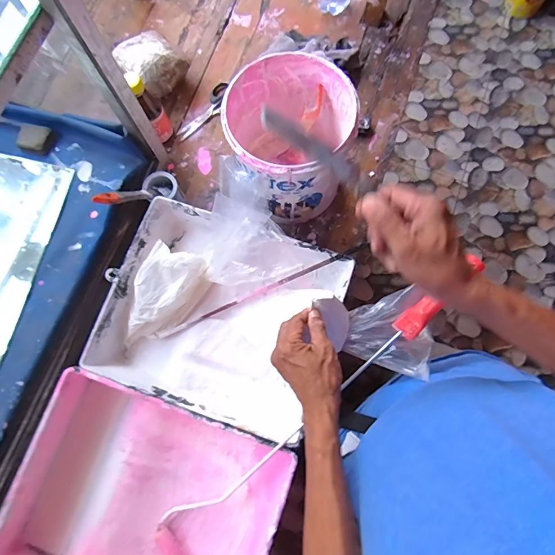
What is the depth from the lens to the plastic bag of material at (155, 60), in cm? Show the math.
Opposite edges: (119, 42), (175, 86)
Actual span across the line of sight ≈ 13.5 cm
Span in the image = sqrt((175 - 119)^2 + (86 - 42)^2) = 71 px
Focal length ≈ 360 px
Depth = focal length * actual span / span in the image = 360 * 13.5 / 71 = 68.5 cm
